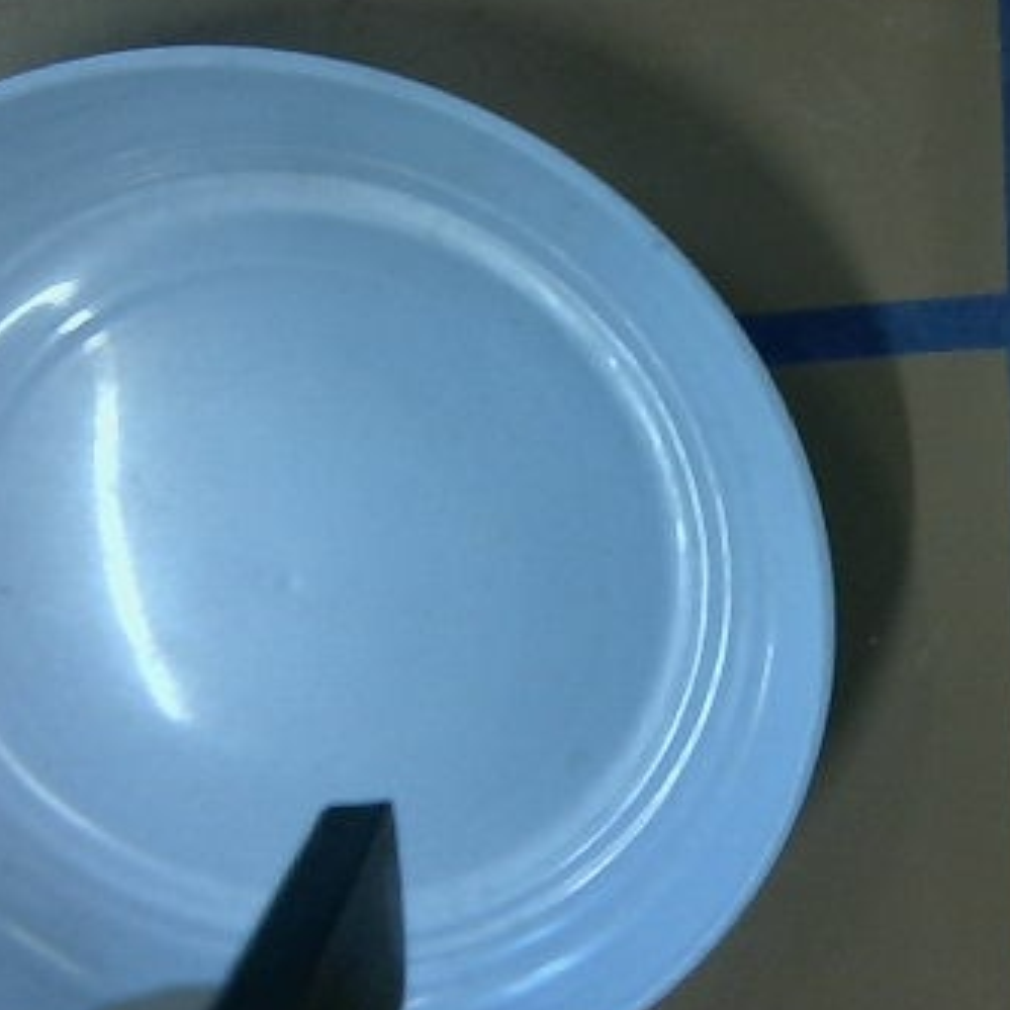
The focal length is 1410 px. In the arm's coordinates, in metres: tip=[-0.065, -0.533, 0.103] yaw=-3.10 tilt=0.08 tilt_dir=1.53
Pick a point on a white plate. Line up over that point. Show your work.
White plate: pixel (247, 447)
Spot straight below the gripper: (789, 562)
Gap right in the picture ≈ -0.095 m
Gap up in the picture ≈ 0.019 m
Picture right, in the arm's axes = (cos(yaw), sin(yaw)) = (cos(-3.10), sin(-3.10)) = (-0.999, -0.042)
Picture up, in the arm's axes = (-sin(yaw), cos(yaw)) = (0.042, -0.999)
Move = gap right × picture right + gap up × picture up = -0.095 × (-0.999, -0.042) + 0.019 × (0.042, -0.999) = (0.096, -0.015) m
Goal = tip + move = (-0.065, -0.533) + (0.096, -0.015) = (0.031, -0.548) m
Distance to move = √(0.096² + (-0.015)²) = 0.097 m
Lined up before the move (within 0.02 m)? 0.097 ≥ 0.02, so no
